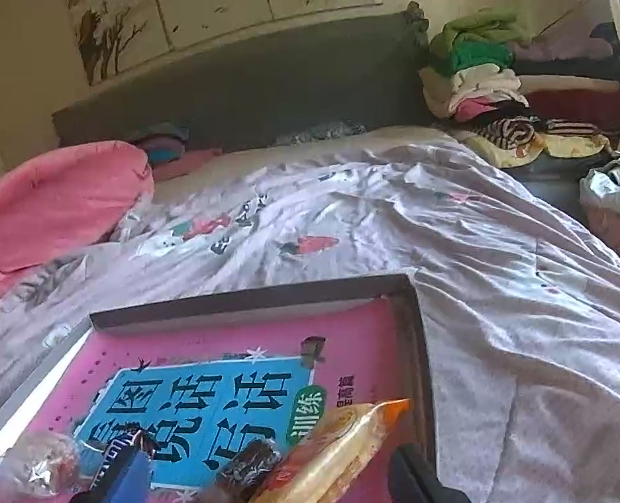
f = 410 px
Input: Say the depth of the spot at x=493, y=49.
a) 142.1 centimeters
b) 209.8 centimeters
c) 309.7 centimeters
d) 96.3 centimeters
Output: a
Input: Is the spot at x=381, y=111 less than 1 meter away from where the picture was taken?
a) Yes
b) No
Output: b
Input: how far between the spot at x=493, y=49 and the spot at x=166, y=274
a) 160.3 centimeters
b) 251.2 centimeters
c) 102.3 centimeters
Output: a
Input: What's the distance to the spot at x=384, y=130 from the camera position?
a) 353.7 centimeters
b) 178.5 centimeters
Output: b
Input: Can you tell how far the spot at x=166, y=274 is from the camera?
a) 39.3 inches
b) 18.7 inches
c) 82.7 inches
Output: b
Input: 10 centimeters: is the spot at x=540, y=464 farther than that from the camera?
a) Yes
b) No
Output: a
